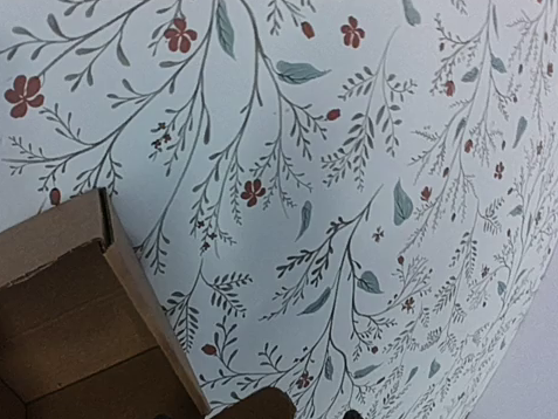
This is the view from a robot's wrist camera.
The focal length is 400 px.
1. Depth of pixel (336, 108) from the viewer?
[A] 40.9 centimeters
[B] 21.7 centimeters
[B]
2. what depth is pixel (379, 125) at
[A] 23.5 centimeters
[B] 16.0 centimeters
[A]
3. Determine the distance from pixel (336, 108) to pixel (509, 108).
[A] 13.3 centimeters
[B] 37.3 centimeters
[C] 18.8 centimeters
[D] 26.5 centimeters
[C]
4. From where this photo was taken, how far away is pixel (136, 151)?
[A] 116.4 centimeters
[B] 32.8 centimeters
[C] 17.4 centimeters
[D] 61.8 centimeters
[C]
